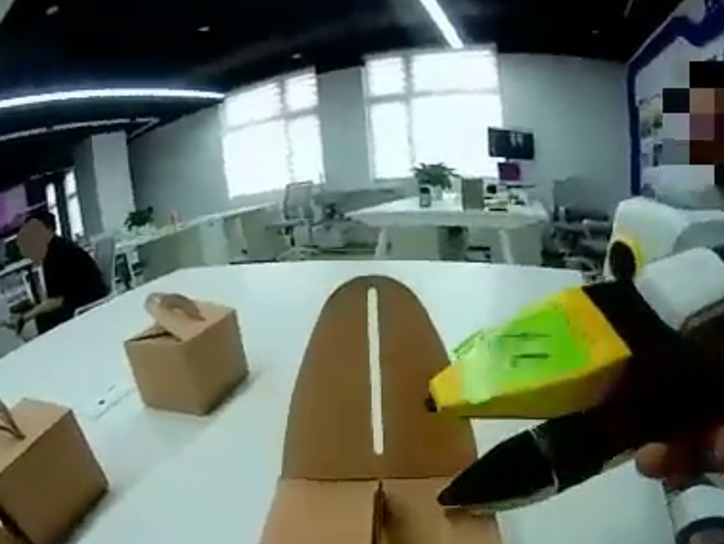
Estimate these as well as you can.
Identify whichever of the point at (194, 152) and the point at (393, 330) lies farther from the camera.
The more distant is the point at (194, 152).

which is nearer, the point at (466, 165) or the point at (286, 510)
The point at (286, 510).

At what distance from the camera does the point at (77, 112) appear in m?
Looks like 3.84m.

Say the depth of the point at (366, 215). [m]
2.52m from the camera.

